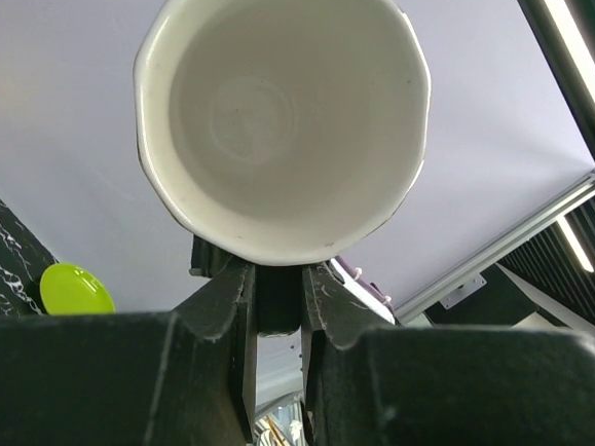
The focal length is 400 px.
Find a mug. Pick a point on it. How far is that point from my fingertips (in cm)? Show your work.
Where the fingertips would meet: pixel (281, 255), depth ≈ 14.9 cm
Mug: pixel (282, 75), depth ≈ 14.0 cm
Forward = object depth − fingertip depth = 14.0 − 14.9 = -0.9 cm
Right of the fingertips ≈ 0.0 cm
Down from the fingertips ≈ -6.4 cm
Distance = √(forward² + right² + down²) = √((-0.9)² + 0.0² + (-6.4)²) = 6.5 cm
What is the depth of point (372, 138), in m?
0.13
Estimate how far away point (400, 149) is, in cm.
12.2
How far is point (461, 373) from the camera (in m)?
0.03
